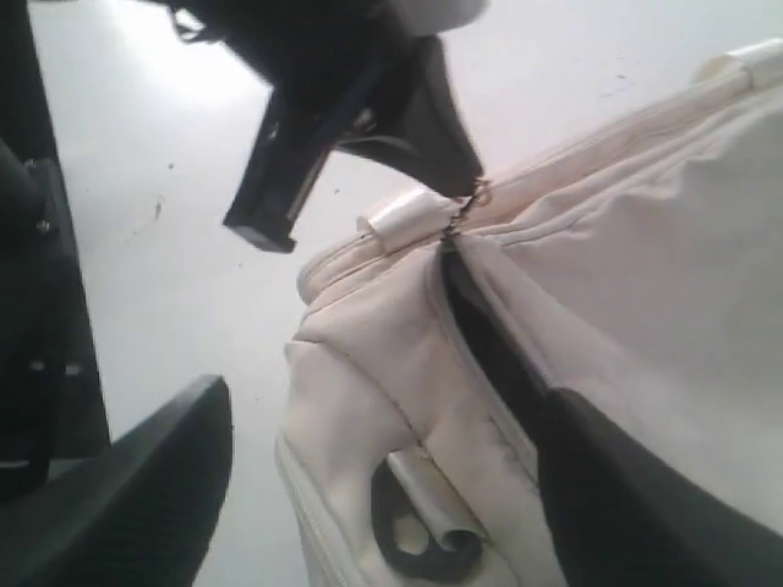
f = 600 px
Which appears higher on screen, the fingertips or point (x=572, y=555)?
the fingertips
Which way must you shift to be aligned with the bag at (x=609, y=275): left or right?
right
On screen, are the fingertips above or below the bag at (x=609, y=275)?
below
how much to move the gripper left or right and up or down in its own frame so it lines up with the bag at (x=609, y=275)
right: 11.6 cm / down: 4.1 cm
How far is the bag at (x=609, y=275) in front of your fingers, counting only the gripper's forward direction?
about 18.9 cm
